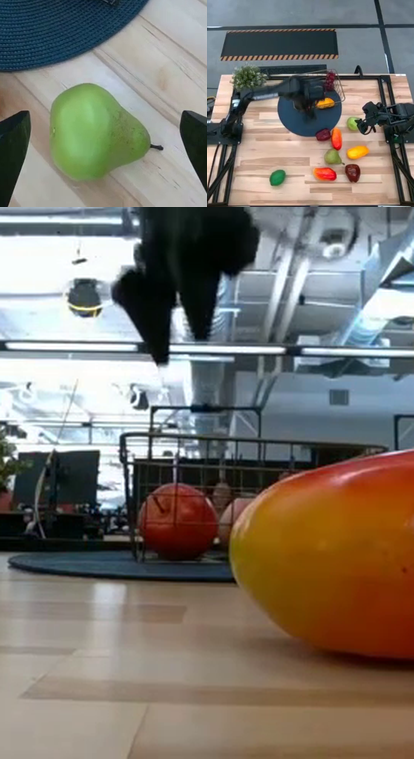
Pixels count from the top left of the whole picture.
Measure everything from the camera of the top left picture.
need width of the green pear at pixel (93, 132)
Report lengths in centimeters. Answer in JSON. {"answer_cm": 6.7}
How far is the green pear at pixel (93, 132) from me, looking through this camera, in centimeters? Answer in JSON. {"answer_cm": 15.8}
